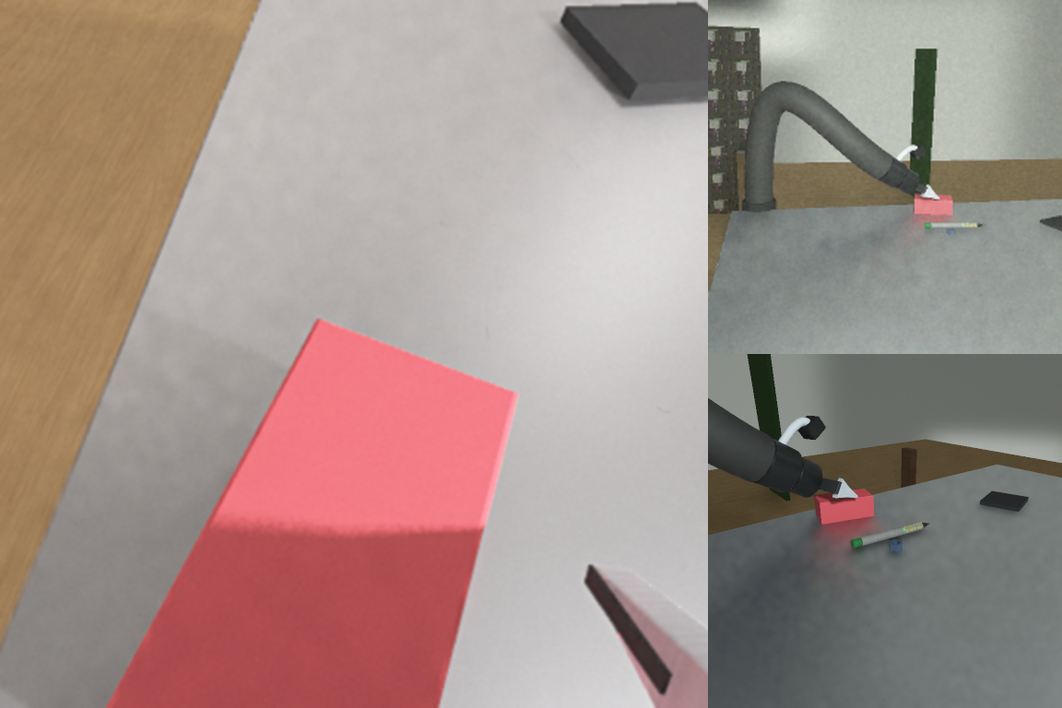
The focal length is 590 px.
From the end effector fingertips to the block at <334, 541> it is 1.7 centimetres.
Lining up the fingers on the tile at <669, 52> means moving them 20.3 centimetres right and 9.9 centimetres up.
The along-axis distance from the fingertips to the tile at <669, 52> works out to 24.9 centimetres.
